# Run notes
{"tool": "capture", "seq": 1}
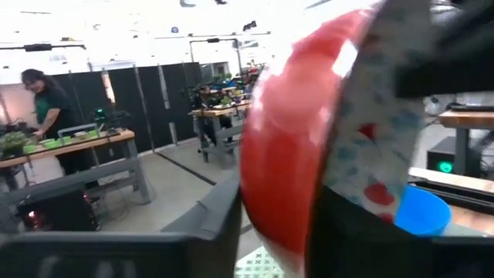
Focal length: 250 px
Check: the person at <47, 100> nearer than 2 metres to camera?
nope
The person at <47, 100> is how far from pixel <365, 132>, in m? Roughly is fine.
Estimated: 3.7 metres.
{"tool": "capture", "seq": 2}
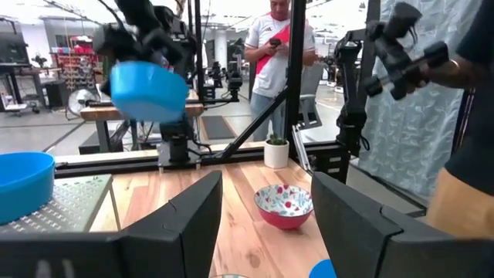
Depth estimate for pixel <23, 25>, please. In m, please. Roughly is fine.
Close to 4.1 metres.
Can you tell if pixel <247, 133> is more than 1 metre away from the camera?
nope
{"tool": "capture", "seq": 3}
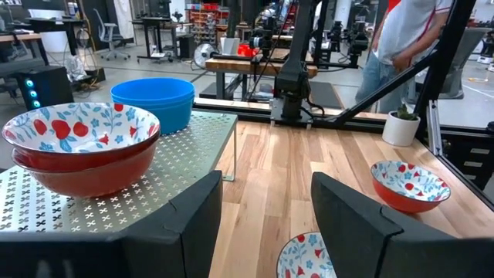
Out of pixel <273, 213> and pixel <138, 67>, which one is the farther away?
Pixel <138, 67> is deeper.
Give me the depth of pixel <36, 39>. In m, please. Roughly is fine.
Pixel <36, 39> sits about 3.5 metres away.
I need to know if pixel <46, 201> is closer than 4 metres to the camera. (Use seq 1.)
yep
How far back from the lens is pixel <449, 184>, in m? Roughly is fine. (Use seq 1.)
Roughly 0.7 metres from the viewpoint.
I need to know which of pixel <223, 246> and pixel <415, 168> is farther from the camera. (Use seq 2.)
Pixel <415, 168>, it's more distant.
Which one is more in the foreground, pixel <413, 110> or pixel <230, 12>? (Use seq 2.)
The nearer one is pixel <413, 110>.
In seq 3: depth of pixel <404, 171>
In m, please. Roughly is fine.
Depth: 0.5 metres.
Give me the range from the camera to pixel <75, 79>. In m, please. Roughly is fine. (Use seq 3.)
It's 3.9 metres away.
